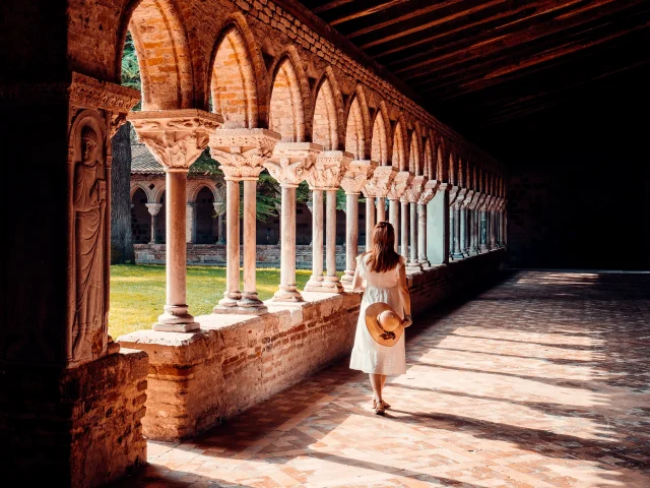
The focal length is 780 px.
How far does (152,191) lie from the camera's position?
29.7 meters

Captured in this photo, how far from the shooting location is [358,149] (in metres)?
9.83

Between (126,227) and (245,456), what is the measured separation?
52.8ft

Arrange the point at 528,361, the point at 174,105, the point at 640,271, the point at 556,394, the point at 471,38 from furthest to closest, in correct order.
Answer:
the point at 640,271 > the point at 471,38 > the point at 528,361 > the point at 556,394 > the point at 174,105

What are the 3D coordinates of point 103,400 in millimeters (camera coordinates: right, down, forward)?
(-1170, 822, 4098)

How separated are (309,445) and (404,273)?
61.5 inches

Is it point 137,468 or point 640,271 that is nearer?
point 137,468

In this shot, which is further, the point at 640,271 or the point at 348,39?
the point at 640,271

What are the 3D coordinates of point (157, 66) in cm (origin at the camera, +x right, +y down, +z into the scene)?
(-114, -121, 531)

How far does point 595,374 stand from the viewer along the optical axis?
7285mm

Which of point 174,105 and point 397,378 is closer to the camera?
point 174,105

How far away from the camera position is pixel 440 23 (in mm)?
9008

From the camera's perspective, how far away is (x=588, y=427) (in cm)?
536

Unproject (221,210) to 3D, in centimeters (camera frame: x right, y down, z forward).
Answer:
(-345, -111, 2603)

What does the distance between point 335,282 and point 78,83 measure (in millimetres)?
4950

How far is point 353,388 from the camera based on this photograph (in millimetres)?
6633

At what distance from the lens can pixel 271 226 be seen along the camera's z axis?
32.8 m

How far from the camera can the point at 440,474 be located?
14.1ft

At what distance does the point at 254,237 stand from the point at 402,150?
5.62 metres

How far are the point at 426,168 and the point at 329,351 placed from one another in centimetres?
654

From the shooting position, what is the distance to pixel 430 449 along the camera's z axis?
479cm

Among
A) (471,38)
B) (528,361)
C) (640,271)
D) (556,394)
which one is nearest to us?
(556,394)

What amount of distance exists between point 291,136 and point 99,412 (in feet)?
13.9
